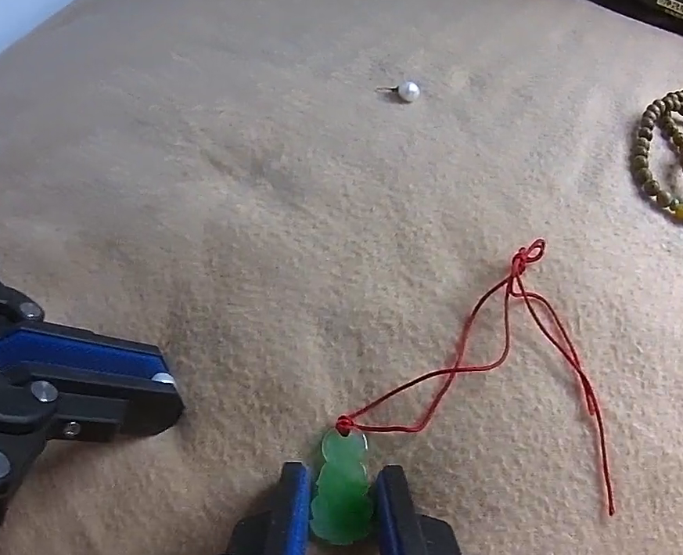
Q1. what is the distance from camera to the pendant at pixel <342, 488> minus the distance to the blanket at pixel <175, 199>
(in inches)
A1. -2.6

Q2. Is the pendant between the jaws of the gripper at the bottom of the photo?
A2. Yes, it's between them.

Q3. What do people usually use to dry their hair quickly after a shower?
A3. A hair dryer

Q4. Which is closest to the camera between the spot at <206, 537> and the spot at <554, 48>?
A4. spot at <206, 537>

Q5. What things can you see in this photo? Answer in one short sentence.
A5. A carved pendant on a cord, a pearl-like stud, part of a beaded bracelet, gripper parts and a dark object at the corner, all on or over a soft cloth.

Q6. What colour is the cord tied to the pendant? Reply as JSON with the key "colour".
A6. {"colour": "red"}

